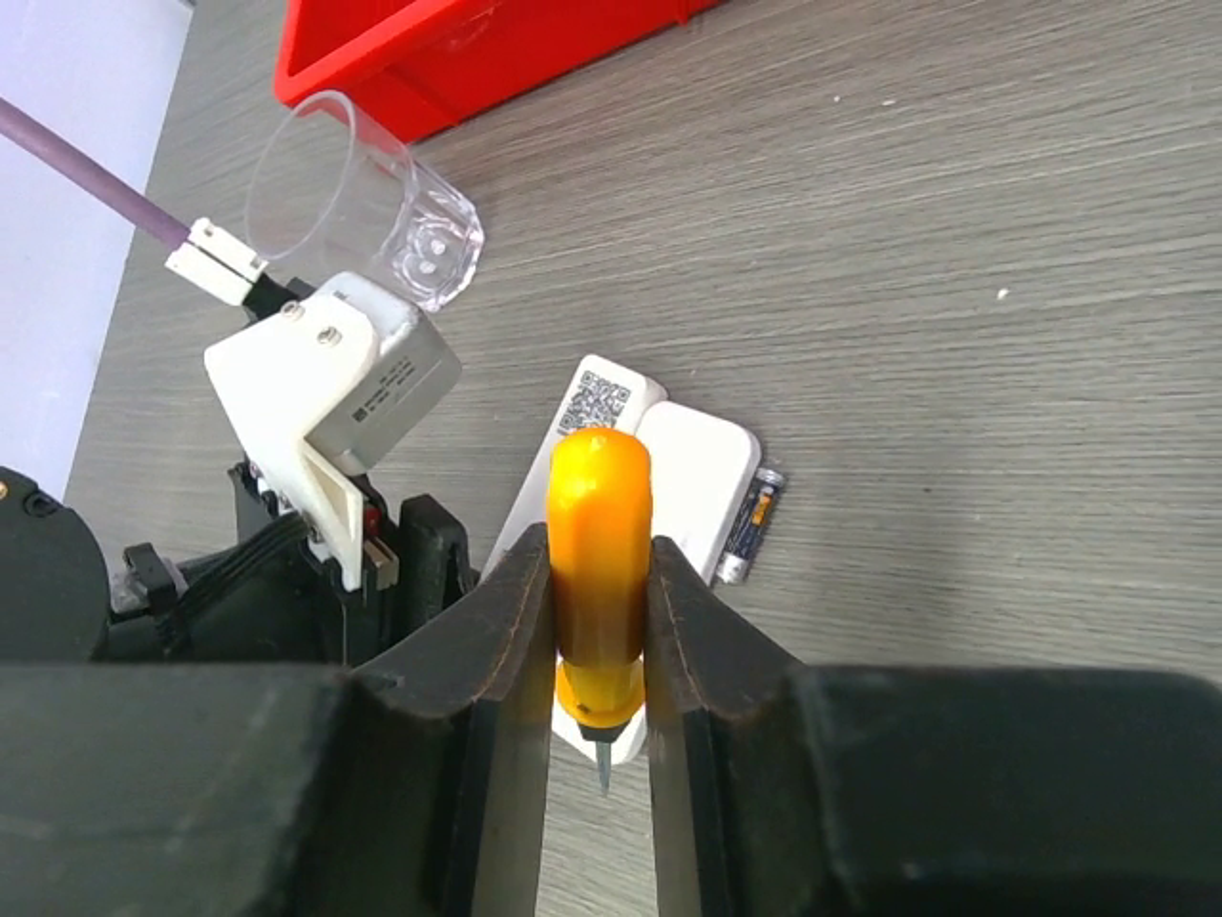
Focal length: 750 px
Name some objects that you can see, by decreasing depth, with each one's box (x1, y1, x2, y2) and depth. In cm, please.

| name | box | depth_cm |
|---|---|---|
| clear plastic cup | [244, 92, 485, 311] | 38.0 |
| red plastic crate | [275, 0, 720, 141] | 36.7 |
| AA battery | [716, 468, 785, 585] | 26.4 |
| white plastic device | [487, 355, 760, 766] | 26.4 |
| white plastic device | [204, 273, 460, 590] | 17.2 |

